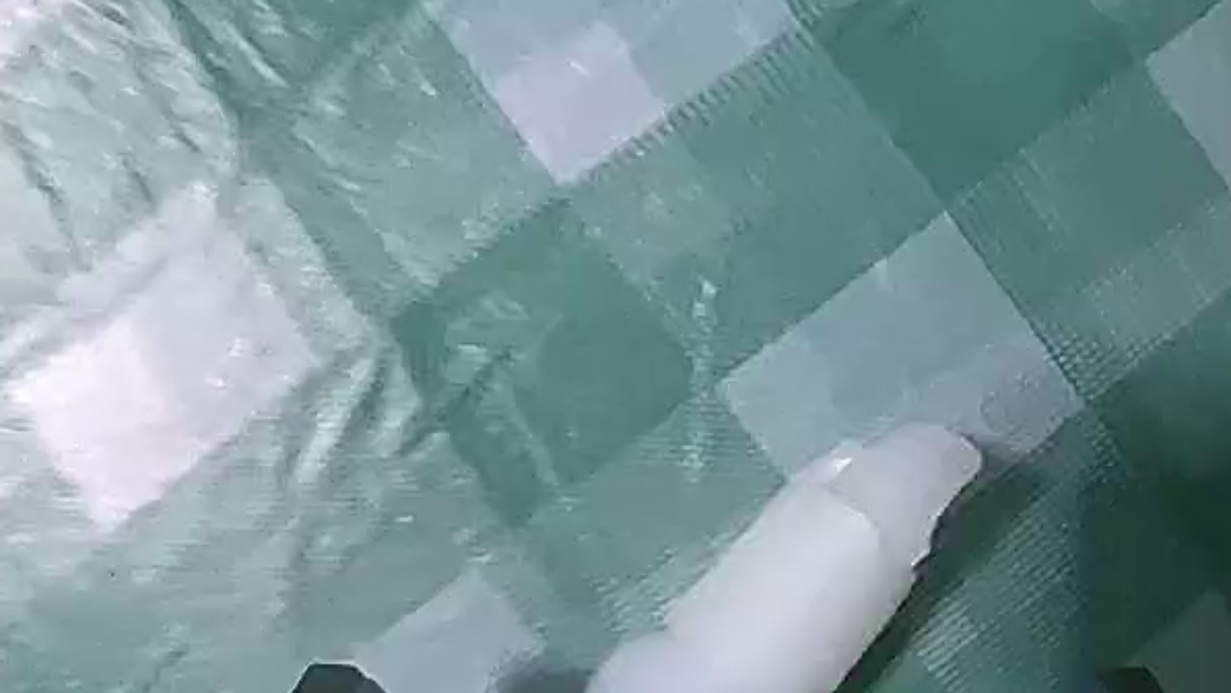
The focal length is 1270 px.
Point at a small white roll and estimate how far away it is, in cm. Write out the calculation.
Position in the image: (774, 617)
Edges: (725, 543), (851, 674)
Size in the image = √((851 - 725)² + (674 - 543)²) = 182 px
Actual size ≈ 2.0 cm
Depth = focal length · actual size / size in the image = 1270 · 2.0 / 182 = 14.0 cm
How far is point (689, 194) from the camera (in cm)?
15.1
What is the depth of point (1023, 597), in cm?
15.4
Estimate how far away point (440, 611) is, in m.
0.146
